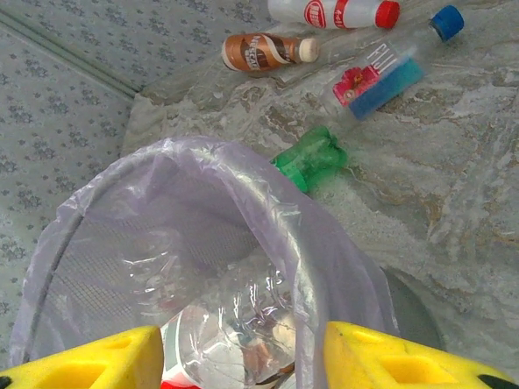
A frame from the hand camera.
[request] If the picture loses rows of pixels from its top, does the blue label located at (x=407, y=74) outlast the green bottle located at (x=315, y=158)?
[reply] No.
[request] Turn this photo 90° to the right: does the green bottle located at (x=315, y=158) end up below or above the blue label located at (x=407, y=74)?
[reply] Above.
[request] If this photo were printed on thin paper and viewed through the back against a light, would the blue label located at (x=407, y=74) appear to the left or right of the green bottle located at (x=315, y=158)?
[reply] Left.
